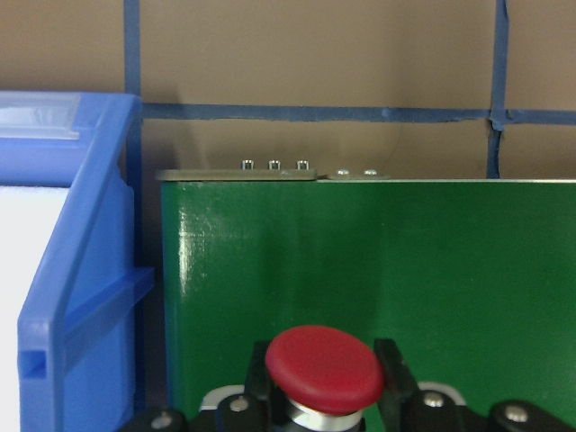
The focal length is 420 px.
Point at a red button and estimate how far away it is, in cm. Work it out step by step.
Location: (325, 369)
Edges: (269, 347), (381, 392)
Size in the image = √((381 − 269)² + (392 − 347)²) = 121 px
Physical size ≈ 3.8 cm
Distance = focal length × physical size ÷ size in the image = 420 × 3.8 ÷ 121 = 13.2 cm
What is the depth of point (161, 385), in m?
0.279
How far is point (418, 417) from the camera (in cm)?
10.6
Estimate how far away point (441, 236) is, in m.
0.215
